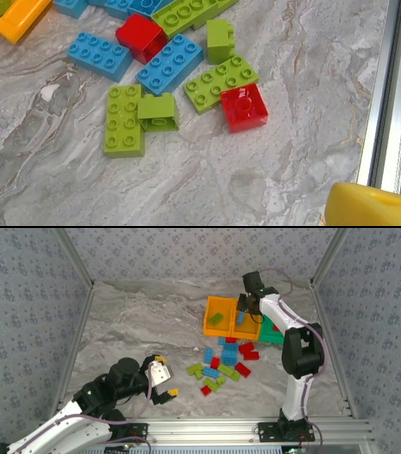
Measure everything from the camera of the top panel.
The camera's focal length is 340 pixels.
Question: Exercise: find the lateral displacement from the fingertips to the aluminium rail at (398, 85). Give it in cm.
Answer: right by 20.7

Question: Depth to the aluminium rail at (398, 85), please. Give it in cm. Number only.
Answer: 28.6

